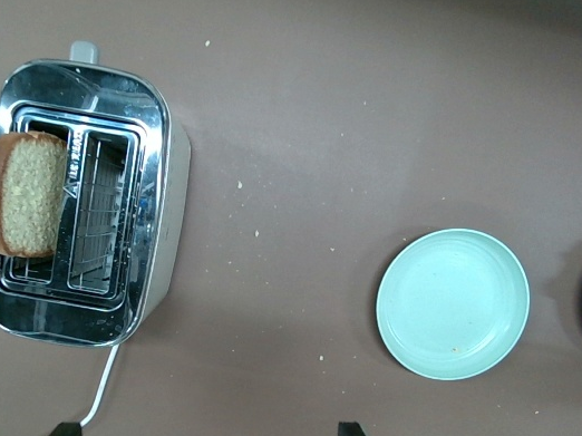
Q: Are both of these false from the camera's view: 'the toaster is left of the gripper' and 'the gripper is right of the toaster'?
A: no
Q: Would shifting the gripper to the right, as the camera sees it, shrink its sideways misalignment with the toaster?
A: no
